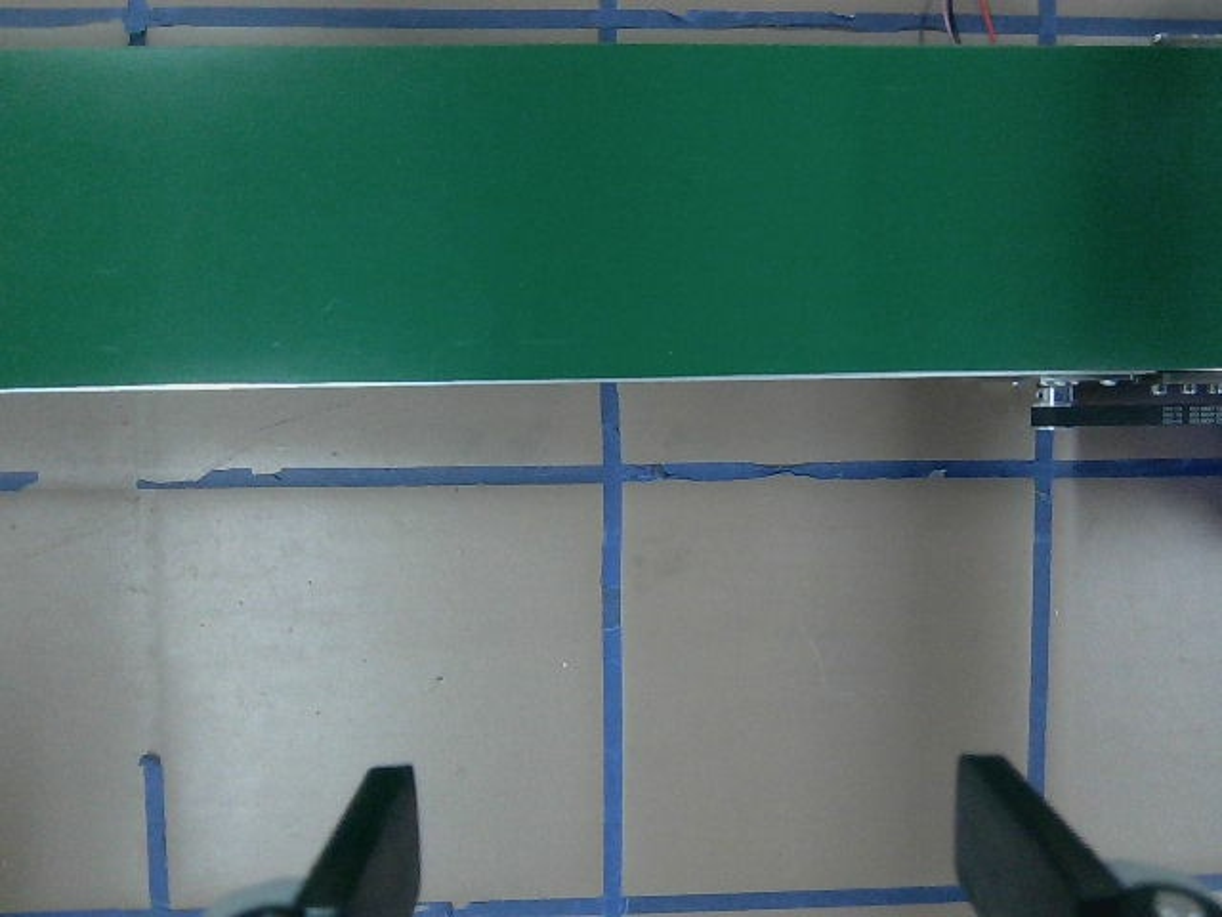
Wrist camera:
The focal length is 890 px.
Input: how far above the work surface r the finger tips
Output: around 318 mm
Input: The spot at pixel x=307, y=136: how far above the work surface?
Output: around 69 mm
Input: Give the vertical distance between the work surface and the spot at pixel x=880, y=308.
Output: around 72 mm
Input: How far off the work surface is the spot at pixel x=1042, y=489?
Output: around 0 mm
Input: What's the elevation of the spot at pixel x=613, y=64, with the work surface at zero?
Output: around 69 mm
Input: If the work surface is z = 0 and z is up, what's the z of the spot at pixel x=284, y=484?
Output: around 0 mm
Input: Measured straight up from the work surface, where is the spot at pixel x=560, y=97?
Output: around 69 mm
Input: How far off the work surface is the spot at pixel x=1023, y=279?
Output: around 72 mm
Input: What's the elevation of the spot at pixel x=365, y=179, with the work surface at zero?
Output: around 69 mm
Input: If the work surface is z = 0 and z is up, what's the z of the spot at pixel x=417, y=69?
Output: around 69 mm
